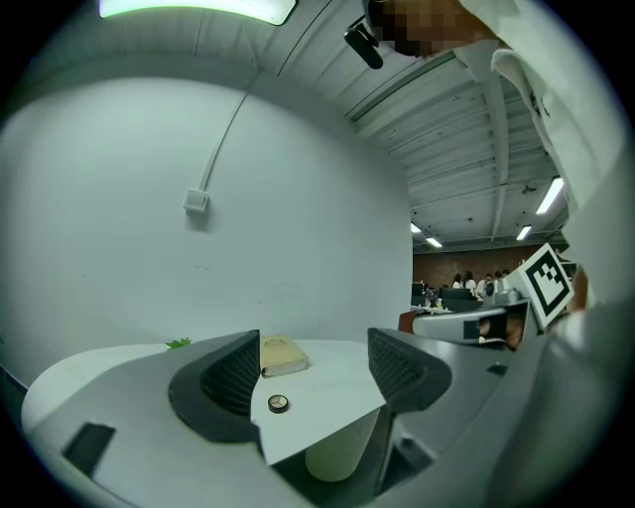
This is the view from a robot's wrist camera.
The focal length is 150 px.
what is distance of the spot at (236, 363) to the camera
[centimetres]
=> about 6.0 cm
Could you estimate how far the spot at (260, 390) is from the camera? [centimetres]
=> about 32.4 cm
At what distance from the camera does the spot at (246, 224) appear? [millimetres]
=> about 664 mm
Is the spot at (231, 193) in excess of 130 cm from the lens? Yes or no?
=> no
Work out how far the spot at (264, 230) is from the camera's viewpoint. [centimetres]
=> about 70.9 cm
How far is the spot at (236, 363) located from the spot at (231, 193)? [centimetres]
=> about 76.2 cm
